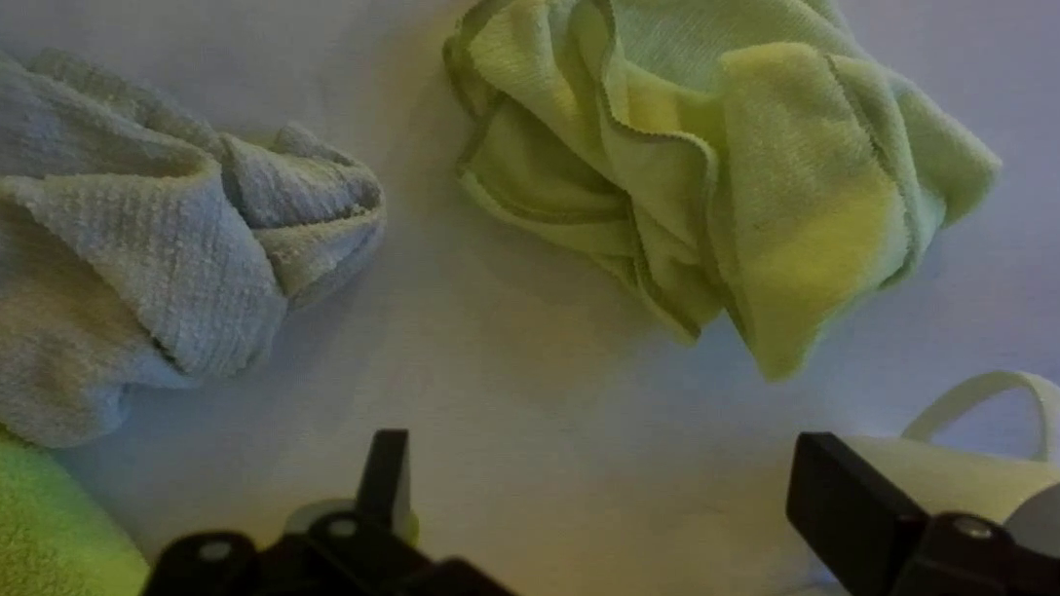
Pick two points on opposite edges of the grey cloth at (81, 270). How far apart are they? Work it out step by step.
Physical span ~ 13.7 cm
Opposite edges: (28, 439), (140, 86)
Span in pixels = sqrt((140 - 28)**2 + (439 - 86)**2) = 370 px
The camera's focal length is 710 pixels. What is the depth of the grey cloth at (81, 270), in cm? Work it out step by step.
Depth = focal length * physical span / span in pixels = 710 * 13.7 / 370 = 26.3 cm
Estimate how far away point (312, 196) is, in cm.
27.2
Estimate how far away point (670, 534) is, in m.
0.353
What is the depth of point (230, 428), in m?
0.314
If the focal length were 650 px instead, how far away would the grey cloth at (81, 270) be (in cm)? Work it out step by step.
Depth = focal length * physical span / span in pixels = 650 * 13.7 / 370 = 24.1 cm
